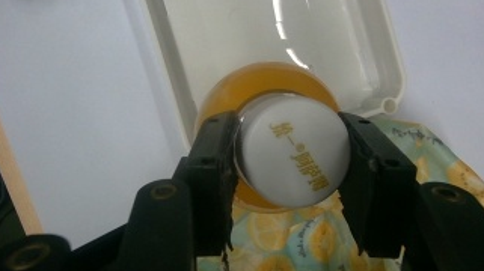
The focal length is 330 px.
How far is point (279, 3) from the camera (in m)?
0.313
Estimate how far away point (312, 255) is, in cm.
32.6
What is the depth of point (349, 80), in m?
0.326
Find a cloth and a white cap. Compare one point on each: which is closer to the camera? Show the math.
Cloth: at (296, 262), depth ≈ 32.3 cm
White cap: at (291, 148), depth ≈ 9.2 cm
Compare the depths: 9.2 < 32.3
Answer: white cap
